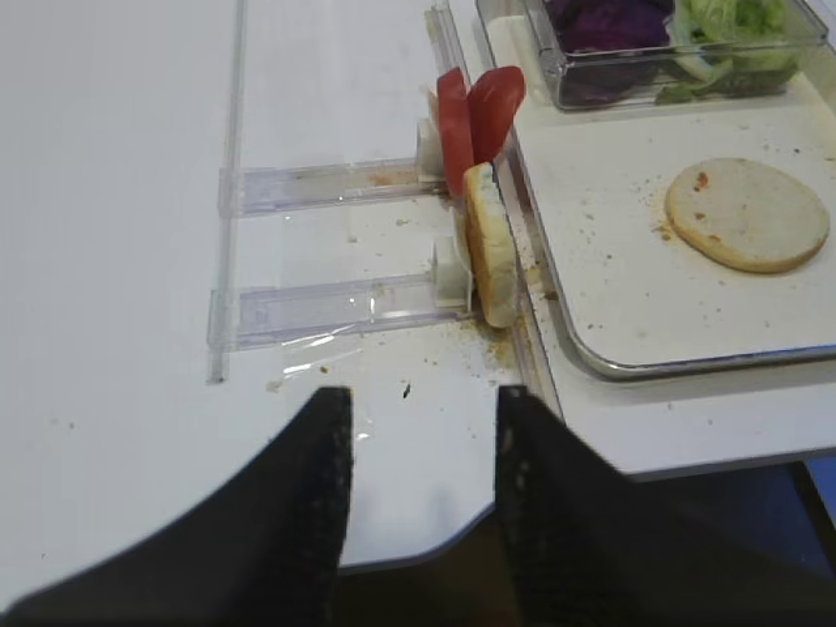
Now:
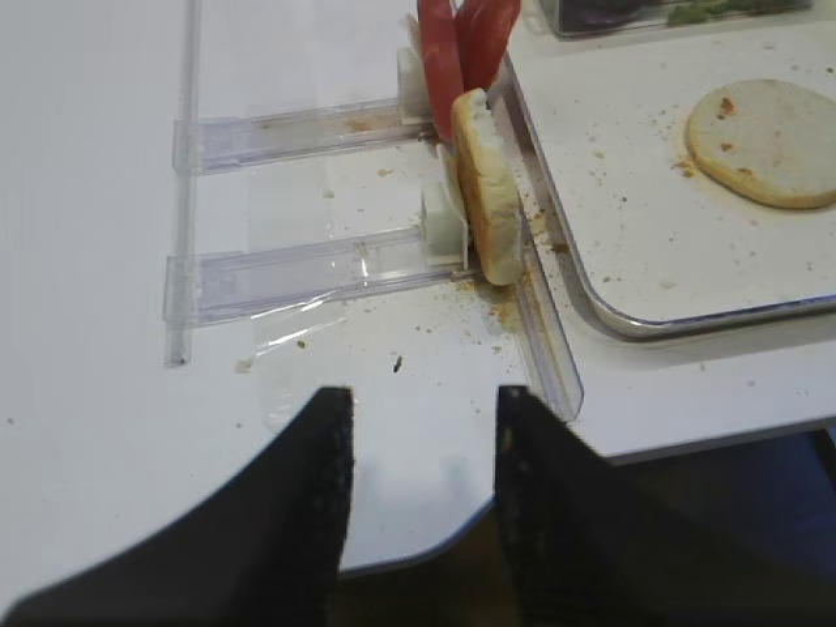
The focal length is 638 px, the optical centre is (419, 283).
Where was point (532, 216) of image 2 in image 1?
[528, 267]
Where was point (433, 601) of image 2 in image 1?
[428, 596]
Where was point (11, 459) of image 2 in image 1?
[71, 457]
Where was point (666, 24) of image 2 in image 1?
[655, 102]
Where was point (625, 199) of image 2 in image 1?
[609, 256]
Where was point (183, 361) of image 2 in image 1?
[222, 379]
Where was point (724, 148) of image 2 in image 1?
[697, 217]
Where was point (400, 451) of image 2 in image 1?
[405, 466]
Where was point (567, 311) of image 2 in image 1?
[555, 351]
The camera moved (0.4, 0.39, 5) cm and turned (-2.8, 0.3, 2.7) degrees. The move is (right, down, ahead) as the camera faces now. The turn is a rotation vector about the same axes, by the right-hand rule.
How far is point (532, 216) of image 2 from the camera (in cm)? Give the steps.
Match in image 1: (528, 267)
Lens distortion: small
Corrected for the turn = (528, 267) rotated by (2.8, -0.3, -2.7) degrees = (523, 231)
Shift in y = 231 - 216 = 15 px
Pixels from centre = 231 - 283 = -52 px
Depth = (focal length * move down - pixels from centre * move ahead) / shift = (638 * 0.39 - (-52) * 5) / 15 = (248.82 - (-260)) / 15 = 508.82 / 15 = 33.9 cm
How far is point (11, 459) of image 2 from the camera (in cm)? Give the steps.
Match in image 1: (71, 457)
Lens distortion: small
Corrected for the turn = (71, 457) rotated by (2.8, -0.3, -2.7) degrees = (79, 440)
Shift in x = 79 - 11 = 68 px
Pixels from centre = 79 - 419 = -340 px
Depth = (focal length * move right - pixels from centre * move ahead) / shift = (638 * 0.4 - (-340) * 5) / 68 = (255.2 - (-1700)) / 68 = 1955.2 / 68 = 28.8 cm
